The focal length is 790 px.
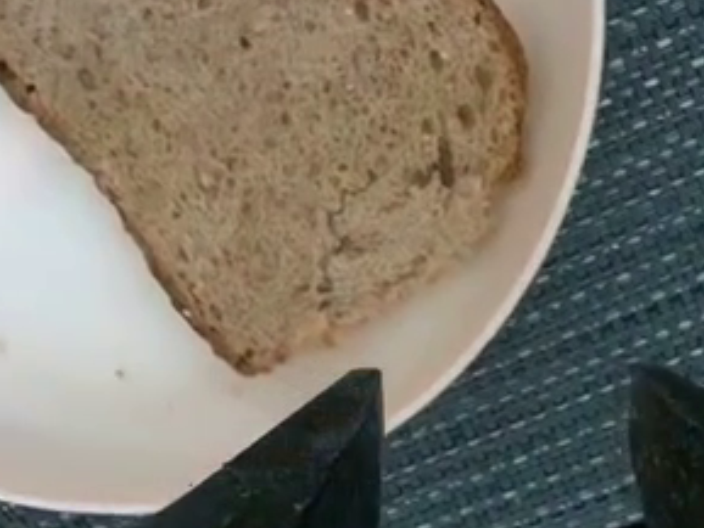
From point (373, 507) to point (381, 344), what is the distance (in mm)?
69

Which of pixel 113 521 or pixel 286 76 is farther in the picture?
pixel 113 521

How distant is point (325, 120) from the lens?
0.16 meters

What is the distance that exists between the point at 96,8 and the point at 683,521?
0.14 metres

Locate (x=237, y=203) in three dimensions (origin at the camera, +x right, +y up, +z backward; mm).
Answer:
(-23, 12, -165)

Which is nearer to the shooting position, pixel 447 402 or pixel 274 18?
pixel 274 18

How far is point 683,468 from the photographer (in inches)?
3.18

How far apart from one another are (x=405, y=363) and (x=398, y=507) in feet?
0.14

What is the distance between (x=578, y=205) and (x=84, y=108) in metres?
0.10

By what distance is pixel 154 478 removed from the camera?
6.90 inches

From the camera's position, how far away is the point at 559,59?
0.15 metres

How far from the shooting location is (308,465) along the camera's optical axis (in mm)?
76

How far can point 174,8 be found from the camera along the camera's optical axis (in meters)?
0.16

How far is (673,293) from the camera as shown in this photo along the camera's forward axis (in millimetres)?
172

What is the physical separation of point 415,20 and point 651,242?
71 mm

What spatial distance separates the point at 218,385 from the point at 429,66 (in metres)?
0.08

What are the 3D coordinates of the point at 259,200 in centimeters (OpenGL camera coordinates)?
(-1.9, 1.3, -16.5)

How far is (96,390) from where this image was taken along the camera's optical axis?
0.583ft

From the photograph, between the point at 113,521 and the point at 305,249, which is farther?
the point at 113,521

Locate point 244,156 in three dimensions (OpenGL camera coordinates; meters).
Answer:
(-0.021, 0.022, -0.163)

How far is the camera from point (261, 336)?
17.1 cm
